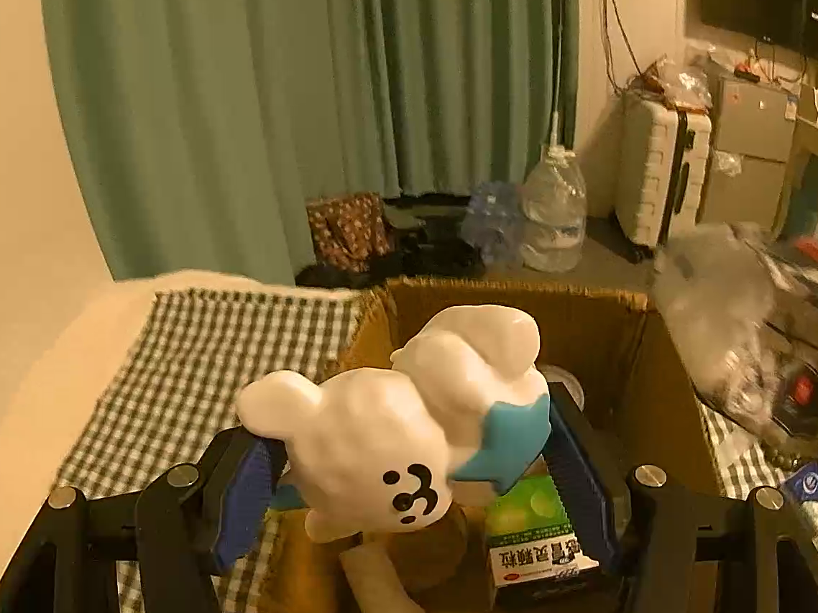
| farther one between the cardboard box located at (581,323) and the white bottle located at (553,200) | the white bottle |
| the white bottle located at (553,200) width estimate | 23 cm |
